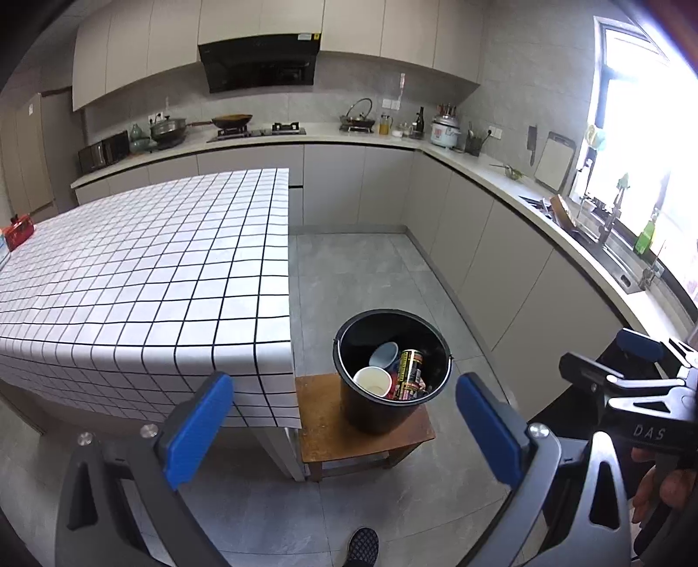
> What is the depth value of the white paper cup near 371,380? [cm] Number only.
48.5
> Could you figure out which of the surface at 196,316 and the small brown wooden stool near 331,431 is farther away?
small brown wooden stool near 331,431
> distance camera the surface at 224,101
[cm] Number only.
159.3
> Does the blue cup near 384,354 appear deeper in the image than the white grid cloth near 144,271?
yes
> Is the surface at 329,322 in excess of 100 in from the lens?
no
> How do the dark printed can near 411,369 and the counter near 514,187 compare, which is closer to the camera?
dark printed can
